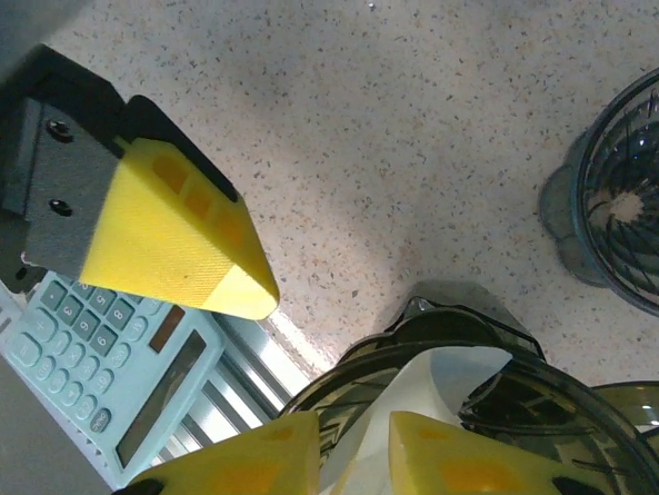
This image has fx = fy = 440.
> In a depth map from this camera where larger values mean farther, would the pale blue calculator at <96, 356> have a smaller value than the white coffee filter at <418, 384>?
no
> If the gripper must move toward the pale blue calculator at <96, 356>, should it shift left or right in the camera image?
left
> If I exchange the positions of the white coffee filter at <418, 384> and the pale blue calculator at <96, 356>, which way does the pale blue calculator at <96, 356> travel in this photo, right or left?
right
